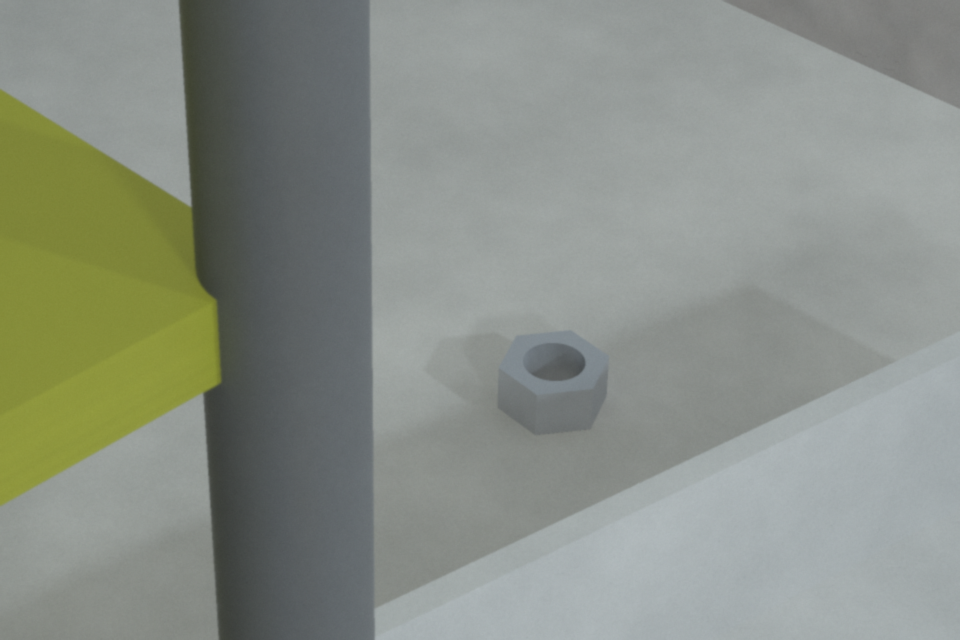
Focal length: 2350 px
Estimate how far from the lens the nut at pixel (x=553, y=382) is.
That's 60.5 cm.

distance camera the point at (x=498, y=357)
The depth is 63.5 cm.

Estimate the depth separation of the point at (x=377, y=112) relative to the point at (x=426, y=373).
That's about 10.7 cm.

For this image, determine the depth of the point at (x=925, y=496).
The camera is 57.0 cm from the point at (x=925, y=496).

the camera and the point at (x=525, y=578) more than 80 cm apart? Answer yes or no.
No

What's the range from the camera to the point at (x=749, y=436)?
About 52.2 cm from the camera.

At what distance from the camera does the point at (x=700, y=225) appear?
Roughly 68.9 cm from the viewpoint.

